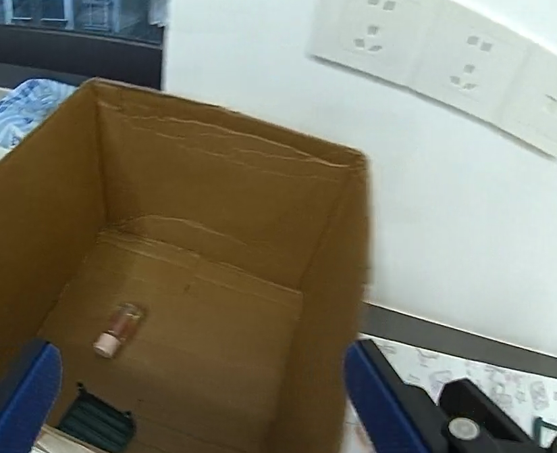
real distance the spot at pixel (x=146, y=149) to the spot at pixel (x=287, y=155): 14.9 centimeters
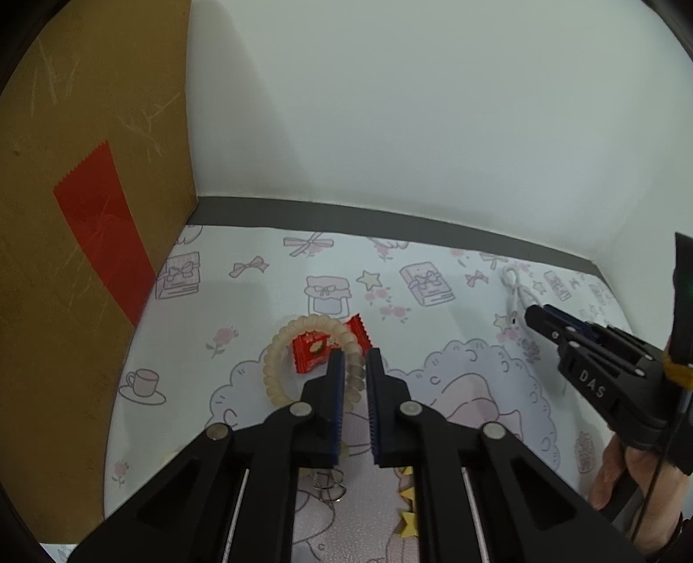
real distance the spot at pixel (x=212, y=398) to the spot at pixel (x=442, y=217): 27.1 centimeters
